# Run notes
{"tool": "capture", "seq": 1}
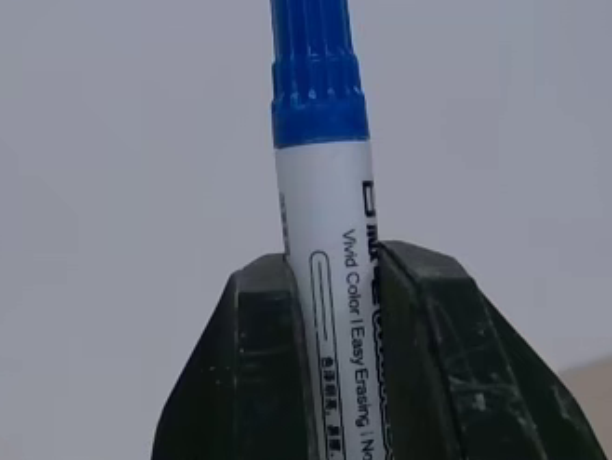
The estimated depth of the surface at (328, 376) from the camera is 9.2 centimeters.
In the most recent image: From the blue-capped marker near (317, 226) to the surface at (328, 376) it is 1.9 centimeters.
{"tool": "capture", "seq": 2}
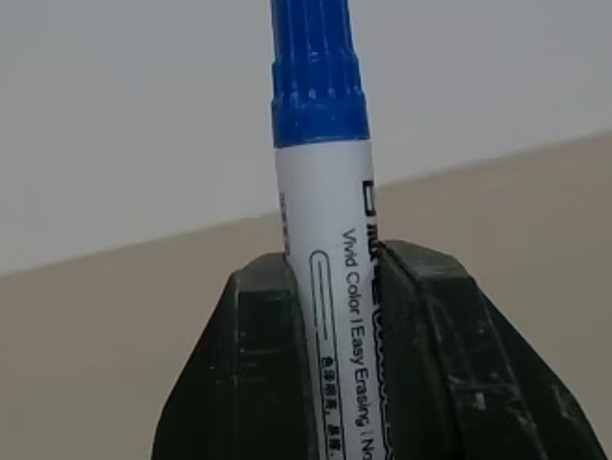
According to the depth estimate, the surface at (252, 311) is 7.8 centimeters from the camera.
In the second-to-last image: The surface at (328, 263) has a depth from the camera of 9.2 centimeters.
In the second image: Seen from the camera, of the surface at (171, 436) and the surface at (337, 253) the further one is the surface at (337, 253).
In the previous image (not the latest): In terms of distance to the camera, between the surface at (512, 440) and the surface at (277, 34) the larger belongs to the surface at (277, 34).
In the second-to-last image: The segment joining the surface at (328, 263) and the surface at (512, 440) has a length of 3.5 centimeters.
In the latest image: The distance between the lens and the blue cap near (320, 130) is 9.3 centimeters.
